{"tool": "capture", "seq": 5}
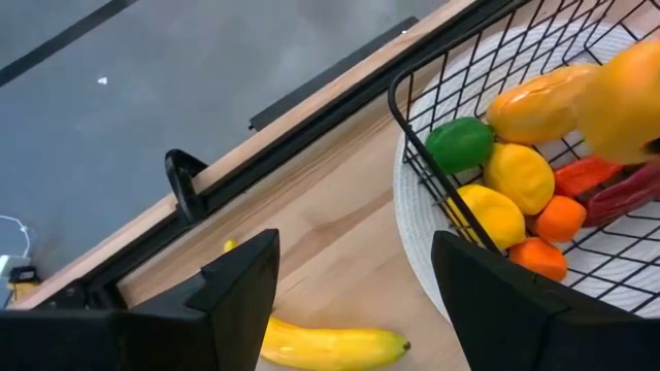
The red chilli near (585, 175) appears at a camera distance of 29.9 cm.
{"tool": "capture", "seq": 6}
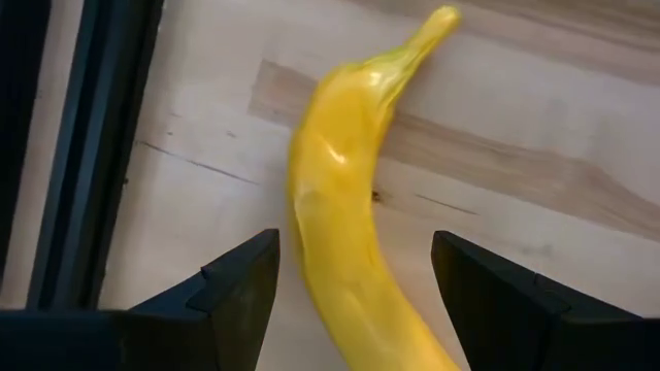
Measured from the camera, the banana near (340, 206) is 11.6 cm away.
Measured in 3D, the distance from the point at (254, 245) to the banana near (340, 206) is 3.6 cm.
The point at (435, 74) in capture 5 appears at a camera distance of 35.7 cm.
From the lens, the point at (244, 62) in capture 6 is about 14.9 cm away.
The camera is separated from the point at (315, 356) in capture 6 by 15.8 cm.
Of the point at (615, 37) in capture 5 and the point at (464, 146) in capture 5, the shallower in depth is the point at (464, 146) in capture 5.
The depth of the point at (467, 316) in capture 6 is 8.5 cm.
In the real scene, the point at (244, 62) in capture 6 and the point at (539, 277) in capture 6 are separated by 13.7 cm, point to point.
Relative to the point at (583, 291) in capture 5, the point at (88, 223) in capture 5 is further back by 91.6 cm.
